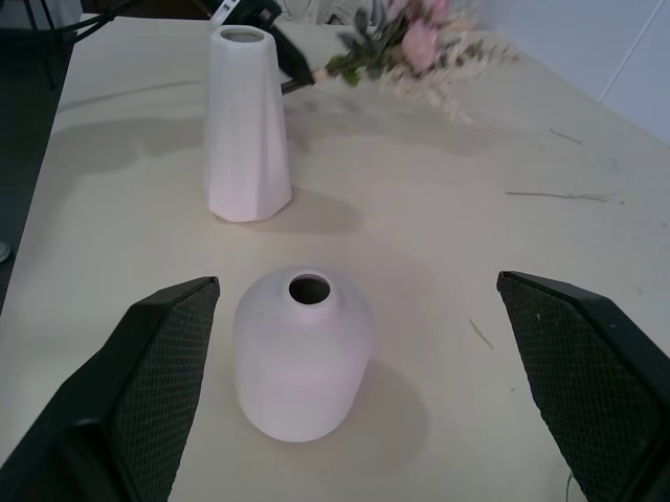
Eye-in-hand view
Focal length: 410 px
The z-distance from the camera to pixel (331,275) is 19.2cm.
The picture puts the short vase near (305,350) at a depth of 18.0cm.
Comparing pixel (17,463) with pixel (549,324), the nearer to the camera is pixel (17,463).
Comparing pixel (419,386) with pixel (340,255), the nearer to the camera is pixel (419,386).
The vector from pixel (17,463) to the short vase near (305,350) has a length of 13.3cm.
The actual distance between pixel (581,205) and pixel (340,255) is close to 27.8cm.
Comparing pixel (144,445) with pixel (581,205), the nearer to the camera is pixel (144,445).
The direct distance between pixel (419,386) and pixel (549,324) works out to 18.5cm.
